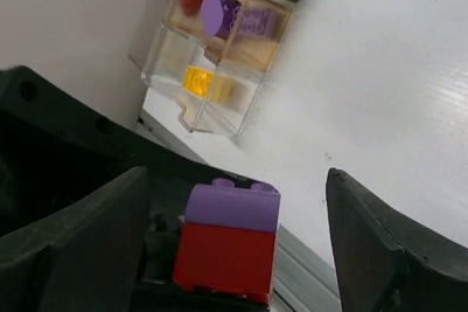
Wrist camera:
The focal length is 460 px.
Suppose the image is a map with north at the top. Is the red lego at (x=226, y=260) north of the purple rounded lego at (x=218, y=11)?
no
Is it false that the purple rounded lego at (x=218, y=11) is closer to the camera than the red lego at (x=226, y=260)?
yes
